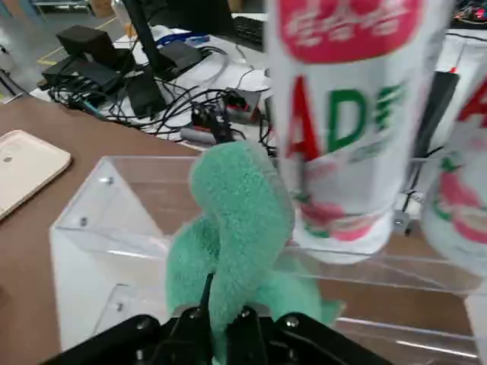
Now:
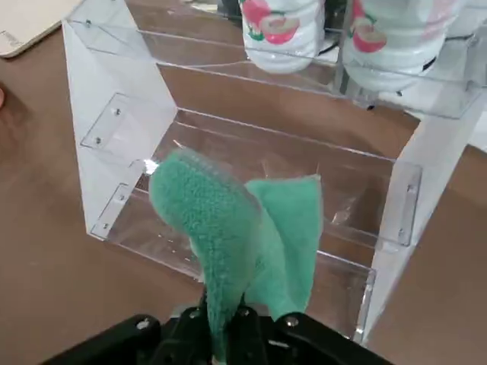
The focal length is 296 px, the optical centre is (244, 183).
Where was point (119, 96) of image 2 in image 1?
[121, 287]
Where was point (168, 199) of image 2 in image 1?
moved
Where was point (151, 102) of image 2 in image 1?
[157, 273]
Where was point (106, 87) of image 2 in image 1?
[104, 283]
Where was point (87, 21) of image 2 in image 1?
[82, 220]
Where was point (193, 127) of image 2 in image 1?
hidden
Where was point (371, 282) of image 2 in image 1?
out of view
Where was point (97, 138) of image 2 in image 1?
hidden
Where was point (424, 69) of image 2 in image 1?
out of view
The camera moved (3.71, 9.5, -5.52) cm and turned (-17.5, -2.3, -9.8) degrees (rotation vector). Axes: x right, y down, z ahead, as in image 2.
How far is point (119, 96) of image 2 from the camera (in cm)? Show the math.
In image 1: (121, 287)
Lens distortion: small
With the camera's turn undone = (121, 287) rotated by (17.5, 2.3, 9.8) degrees = (133, 172)
Parallax in y = 172 - 96 = 76 px
Pixels from centre = 172 - 183 = -11 px
Depth = (focal length · move down - pixels from centre · move ahead) / parallax = (296 · 9.5 - (-11) · (-5.52)) / 76 = (2812 - 60.72) / 76 = 2751.28 / 76 = 36.2 cm
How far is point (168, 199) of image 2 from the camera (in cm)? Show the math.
In image 1: it moved, so can't triangulate
Depth by eye ≈ 12.0 cm
